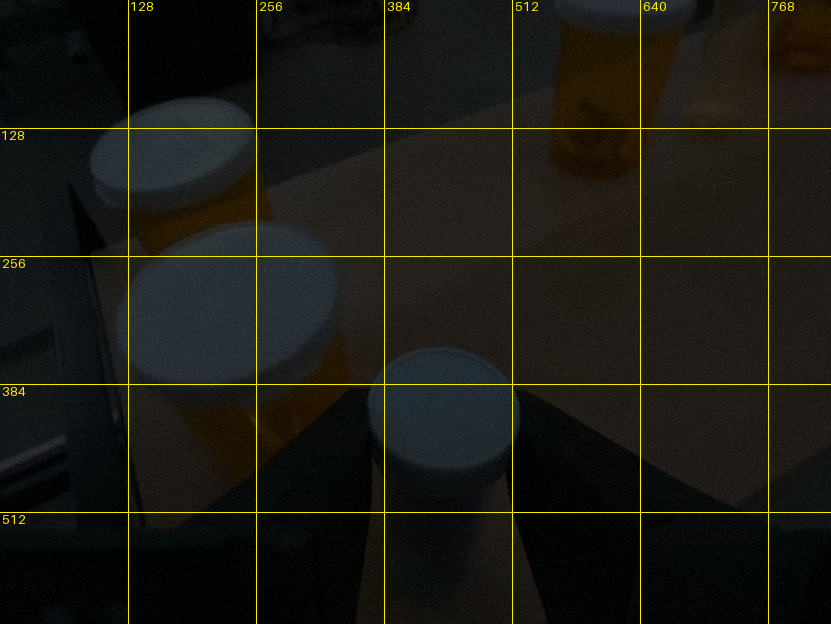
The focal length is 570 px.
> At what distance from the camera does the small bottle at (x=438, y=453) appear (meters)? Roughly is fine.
The camera is 0.09 m from the small bottle at (x=438, y=453).
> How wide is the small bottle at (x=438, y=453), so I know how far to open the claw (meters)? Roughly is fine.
That'd be about 0.02 m.
